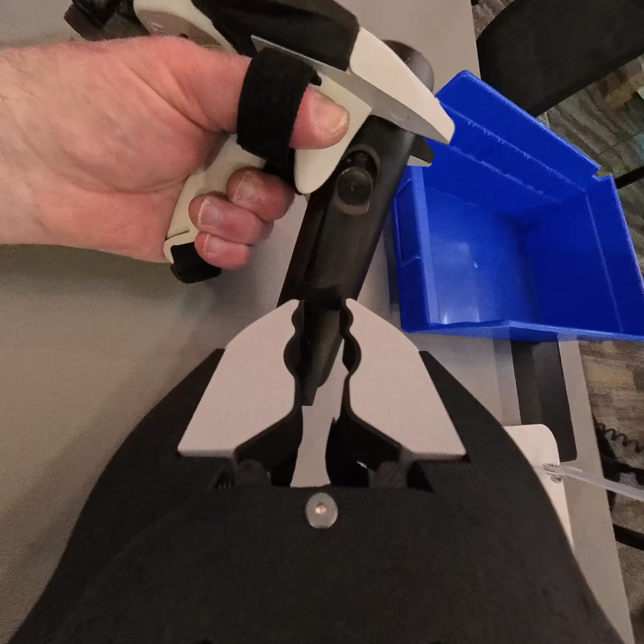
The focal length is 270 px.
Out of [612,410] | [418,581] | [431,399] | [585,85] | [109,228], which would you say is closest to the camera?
[418,581]

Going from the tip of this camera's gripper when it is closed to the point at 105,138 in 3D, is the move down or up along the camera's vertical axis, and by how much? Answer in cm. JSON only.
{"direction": "up", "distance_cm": 6.0}

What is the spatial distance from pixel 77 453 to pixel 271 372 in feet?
0.468

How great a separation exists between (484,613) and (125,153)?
6.38 inches

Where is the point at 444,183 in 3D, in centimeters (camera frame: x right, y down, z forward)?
(14.9, -16.9, 32.9)

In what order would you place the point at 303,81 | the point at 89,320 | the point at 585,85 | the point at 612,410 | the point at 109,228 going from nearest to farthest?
the point at 303,81, the point at 109,228, the point at 89,320, the point at 585,85, the point at 612,410

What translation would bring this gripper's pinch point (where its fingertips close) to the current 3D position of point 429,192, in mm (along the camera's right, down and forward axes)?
(132, -151, 187)

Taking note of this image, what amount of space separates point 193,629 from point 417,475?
47 mm

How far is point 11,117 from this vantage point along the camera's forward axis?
3.63 inches

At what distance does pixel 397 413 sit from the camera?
7.2 centimetres

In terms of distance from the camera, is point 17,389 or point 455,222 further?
point 455,222

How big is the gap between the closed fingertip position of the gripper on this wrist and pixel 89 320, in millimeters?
139

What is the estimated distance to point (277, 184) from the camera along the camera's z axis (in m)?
0.141

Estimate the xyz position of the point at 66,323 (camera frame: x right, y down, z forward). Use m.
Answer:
(-0.146, 0.001, 0.155)

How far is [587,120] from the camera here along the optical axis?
322.4cm

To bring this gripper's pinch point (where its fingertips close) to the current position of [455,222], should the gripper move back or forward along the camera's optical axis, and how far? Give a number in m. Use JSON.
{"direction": "forward", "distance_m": 0.198}

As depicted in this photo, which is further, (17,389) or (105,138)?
(17,389)

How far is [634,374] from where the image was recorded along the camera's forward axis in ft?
7.804

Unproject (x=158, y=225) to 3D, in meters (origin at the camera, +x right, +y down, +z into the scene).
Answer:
(-0.085, -0.050, 0.139)

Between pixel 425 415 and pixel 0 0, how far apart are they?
0.344 metres

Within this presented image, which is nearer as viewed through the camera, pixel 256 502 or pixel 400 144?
pixel 256 502

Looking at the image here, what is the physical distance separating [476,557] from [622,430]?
10.262 ft

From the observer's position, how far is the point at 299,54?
0.104m

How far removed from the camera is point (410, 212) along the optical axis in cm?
24.5

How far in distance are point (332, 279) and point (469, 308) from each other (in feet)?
0.822

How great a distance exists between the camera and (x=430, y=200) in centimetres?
32.9

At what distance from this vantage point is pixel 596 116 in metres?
3.408
